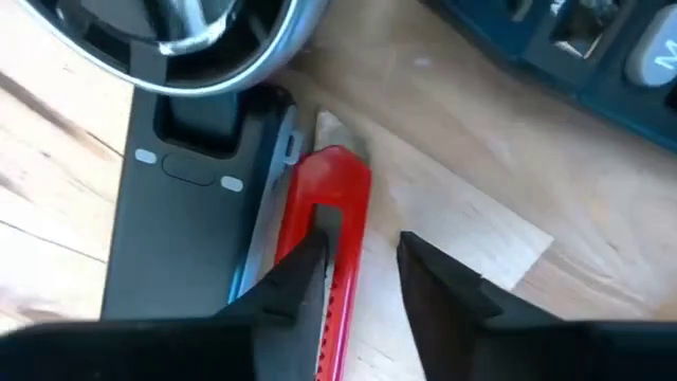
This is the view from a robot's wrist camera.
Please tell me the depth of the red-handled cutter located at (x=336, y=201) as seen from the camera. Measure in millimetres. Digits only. 97
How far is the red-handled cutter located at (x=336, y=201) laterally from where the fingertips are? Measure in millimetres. left by 11
